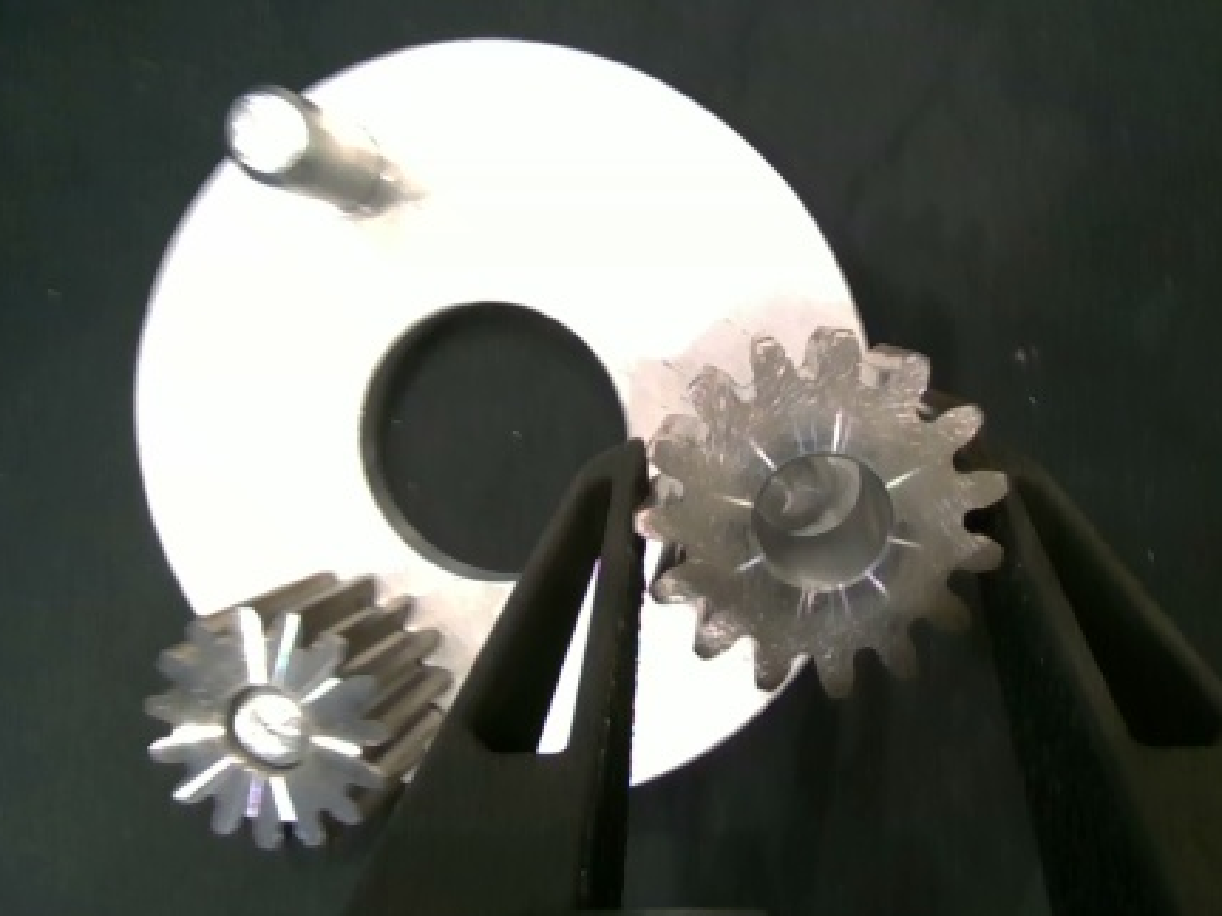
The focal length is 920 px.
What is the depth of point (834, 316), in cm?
15.5
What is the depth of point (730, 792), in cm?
17.8
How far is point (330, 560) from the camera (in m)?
0.172
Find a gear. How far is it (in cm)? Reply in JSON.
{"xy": [809, 506], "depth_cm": 10.3}
